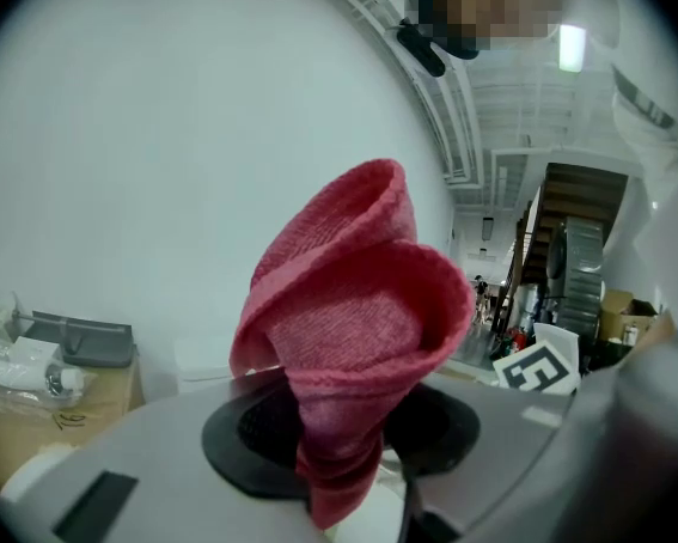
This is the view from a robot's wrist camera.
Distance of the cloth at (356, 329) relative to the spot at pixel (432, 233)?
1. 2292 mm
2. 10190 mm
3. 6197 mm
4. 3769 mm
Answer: 1.
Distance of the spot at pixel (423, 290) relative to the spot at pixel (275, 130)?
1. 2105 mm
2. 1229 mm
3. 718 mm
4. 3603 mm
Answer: 3.
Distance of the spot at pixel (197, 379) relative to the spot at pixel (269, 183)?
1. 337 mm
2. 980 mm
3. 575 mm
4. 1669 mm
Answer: 3.
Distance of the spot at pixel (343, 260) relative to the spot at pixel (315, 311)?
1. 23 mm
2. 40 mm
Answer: 1.
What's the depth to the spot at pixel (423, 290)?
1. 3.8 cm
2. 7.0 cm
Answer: 2.
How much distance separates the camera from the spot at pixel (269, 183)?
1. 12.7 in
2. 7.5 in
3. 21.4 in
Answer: 3.
